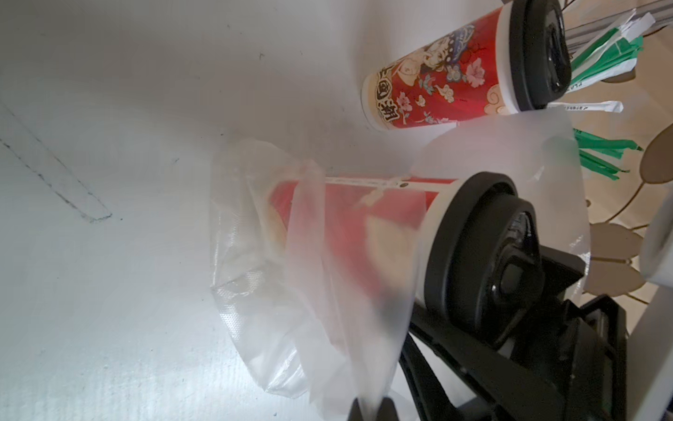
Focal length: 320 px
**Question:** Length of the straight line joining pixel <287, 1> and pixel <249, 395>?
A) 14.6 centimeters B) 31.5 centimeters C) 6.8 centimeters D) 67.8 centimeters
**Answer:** B)

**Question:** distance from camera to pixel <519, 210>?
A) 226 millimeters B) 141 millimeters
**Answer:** B)

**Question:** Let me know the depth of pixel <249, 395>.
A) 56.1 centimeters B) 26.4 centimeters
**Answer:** B)

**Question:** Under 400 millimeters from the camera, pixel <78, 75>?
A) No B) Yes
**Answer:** B)

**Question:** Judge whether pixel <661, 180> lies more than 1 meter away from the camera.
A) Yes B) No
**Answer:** B)

